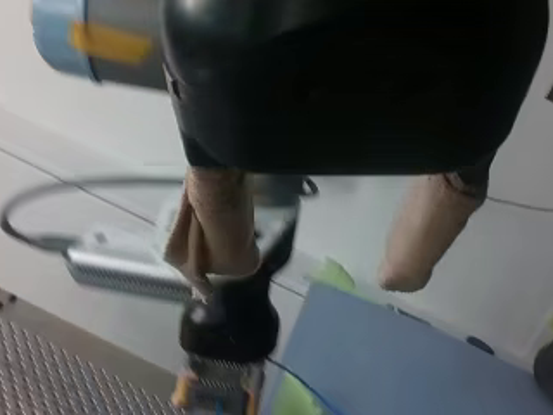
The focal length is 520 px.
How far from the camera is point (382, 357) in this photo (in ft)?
3.339

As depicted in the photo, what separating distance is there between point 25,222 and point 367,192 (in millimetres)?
795

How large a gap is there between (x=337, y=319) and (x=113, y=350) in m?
0.488

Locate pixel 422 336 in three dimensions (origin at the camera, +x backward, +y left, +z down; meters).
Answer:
(-1.128, -0.318, 0.281)

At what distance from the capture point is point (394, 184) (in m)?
1.200

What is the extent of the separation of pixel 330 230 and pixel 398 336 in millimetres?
285

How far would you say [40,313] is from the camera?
76.8 centimetres

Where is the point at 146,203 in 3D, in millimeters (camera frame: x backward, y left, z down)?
(-1255, 308, -10)

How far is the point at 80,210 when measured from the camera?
48.57 inches

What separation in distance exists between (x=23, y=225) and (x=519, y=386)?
1159 mm

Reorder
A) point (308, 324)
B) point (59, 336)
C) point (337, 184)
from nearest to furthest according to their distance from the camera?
point (59, 336) → point (308, 324) → point (337, 184)

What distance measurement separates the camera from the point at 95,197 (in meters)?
1.231

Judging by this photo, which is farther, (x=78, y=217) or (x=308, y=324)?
(x=78, y=217)

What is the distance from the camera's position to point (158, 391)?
71.1 centimetres

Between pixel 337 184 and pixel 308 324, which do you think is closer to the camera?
pixel 308 324

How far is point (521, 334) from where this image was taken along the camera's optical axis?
1309 mm

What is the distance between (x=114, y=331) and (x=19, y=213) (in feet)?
1.144

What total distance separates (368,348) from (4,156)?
36.00 inches

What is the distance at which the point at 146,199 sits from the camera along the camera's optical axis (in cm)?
125.4

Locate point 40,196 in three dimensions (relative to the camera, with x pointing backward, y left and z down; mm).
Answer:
(-1233, 542, -25)

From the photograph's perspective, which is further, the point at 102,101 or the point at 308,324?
the point at 102,101

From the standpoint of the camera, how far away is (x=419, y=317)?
131.8 cm

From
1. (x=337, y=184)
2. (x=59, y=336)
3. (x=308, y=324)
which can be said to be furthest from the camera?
(x=337, y=184)
